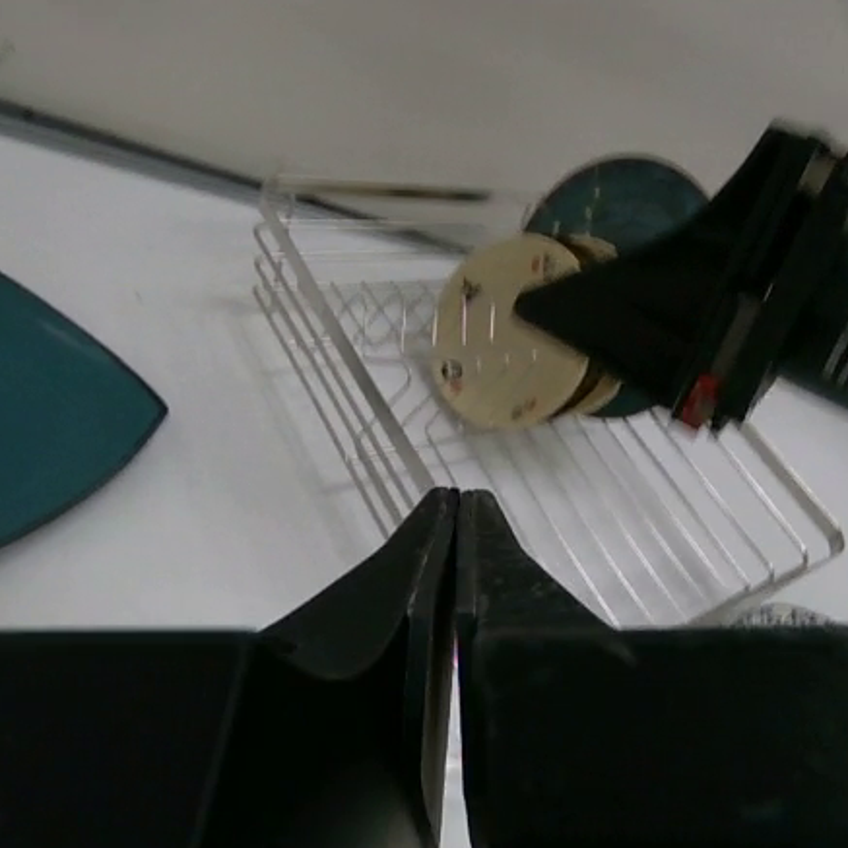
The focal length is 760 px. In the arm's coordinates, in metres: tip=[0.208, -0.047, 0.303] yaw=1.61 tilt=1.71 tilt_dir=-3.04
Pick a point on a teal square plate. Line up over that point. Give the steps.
Teal square plate: pixel (0, 416)
Where the gripper would land: below the picture
Gap right in the picture ≈ -0.170 m
Gap up in the picture ≈ 0.220 m
Picture right, in the arm's axes = (cos(yaw), sin(yaw)) = (cos(1.61), sin(1.61)) = (-0.039, 0.999)
Picture up, in the arm's axes = (-sin(yaw), cos(yaw)) = (-0.999, -0.039)
Move = gap right × picture right + gap up × picture up = -0.170 × (-0.039, 0.999) + 0.220 × (-0.999, -0.039) = (-0.213, -0.178) m
Goal = tip + move = (0.208, -0.047) + (-0.213, -0.178) = (-0.005, -0.225) m
Distance to move = √((-0.213)² + (-0.178)²) = 0.278 m
Lined up to begin with (within 0.02 m)? 0.278 ≥ 0.02, so no
